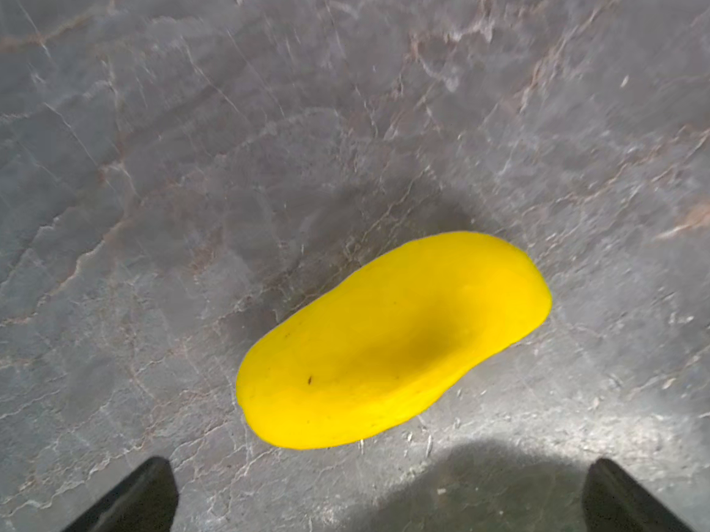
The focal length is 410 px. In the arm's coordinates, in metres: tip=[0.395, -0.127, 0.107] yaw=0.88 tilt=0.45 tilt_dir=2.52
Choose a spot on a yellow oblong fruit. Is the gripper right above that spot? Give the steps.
Yellow oblong fruit: pixel (363, 359)
Going straight down, the gripper lands at: (376, 406)
Gap right in the picture ≈ -0.005 m
Gap up in the picture ≈ 0.015 m
Picture right, in the arm's axes = (cos(yaw), sin(yaw)) = (cos(0.88), sin(0.88)) = (0.637, 0.771)
Picture up, in the arm's axes = (-sin(yaw), cos(yaw)) = (-0.771, 0.637)
Move = gap right × picture right + gap up × picture up = -0.005 × (0.637, 0.771) + 0.015 × (-0.771, 0.637) = (-0.015, 0.006) m
Goal = tip + move = (0.395, -0.127) + (-0.015, 0.006) = (0.380, -0.121) m
Distance to move = √((-0.015)² + 0.006²) = 0.016 m
Lined up (within 0.02 m)? 0.016 < 0.02, so yes
